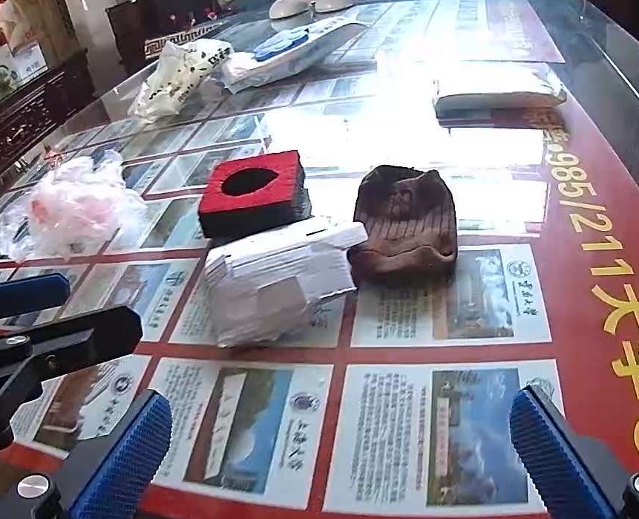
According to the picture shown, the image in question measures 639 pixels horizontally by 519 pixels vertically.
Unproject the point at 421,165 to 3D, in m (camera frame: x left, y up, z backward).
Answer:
(-0.076, 0.070, -0.332)

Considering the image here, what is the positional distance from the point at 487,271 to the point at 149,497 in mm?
206

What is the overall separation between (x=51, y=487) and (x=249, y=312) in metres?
0.163

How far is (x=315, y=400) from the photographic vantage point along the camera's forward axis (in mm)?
199

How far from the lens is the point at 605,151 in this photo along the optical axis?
303 mm

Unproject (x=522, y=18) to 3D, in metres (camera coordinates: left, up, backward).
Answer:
(-0.351, 0.425, -0.663)

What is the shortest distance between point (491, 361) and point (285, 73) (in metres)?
0.477

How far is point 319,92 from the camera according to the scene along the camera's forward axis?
19.85 inches

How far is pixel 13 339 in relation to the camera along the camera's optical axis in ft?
0.381

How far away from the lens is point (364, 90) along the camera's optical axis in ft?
1.578

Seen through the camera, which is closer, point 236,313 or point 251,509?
point 251,509

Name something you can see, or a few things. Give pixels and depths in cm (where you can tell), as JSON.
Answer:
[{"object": "white packet", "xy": [496, 91], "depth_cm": 37.2}, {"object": "clear crumpled plastic bag", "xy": [73, 206]}, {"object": "folded white paper wad", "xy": [276, 283], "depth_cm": 23.2}, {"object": "brown crumpled cloth", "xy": [403, 220], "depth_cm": 26.6}]

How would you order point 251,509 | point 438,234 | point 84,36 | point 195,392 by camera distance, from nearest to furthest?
1. point 251,509
2. point 195,392
3. point 438,234
4. point 84,36

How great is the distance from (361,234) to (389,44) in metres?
0.483

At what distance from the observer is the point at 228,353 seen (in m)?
0.232

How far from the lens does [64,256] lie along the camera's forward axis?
1.148 ft

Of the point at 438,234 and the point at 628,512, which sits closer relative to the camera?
the point at 628,512

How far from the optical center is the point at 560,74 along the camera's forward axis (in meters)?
0.435
